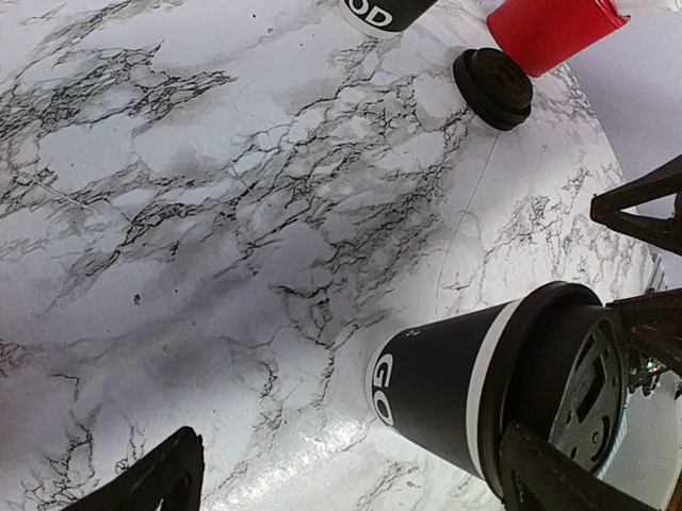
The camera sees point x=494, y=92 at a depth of 10.9 inches.
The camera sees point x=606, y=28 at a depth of 10.3 inches.
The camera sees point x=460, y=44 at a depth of 12.4 inches.
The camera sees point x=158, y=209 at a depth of 6.6 inches.
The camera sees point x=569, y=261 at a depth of 12.6 inches.
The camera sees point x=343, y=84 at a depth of 9.2 inches.
